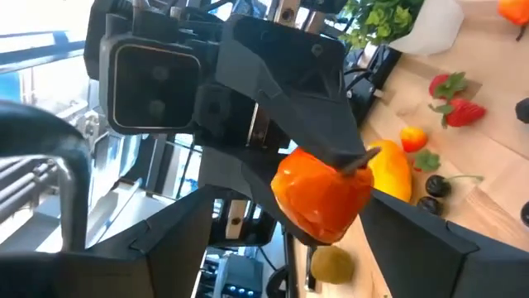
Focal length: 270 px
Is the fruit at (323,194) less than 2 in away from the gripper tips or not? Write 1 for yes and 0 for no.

1

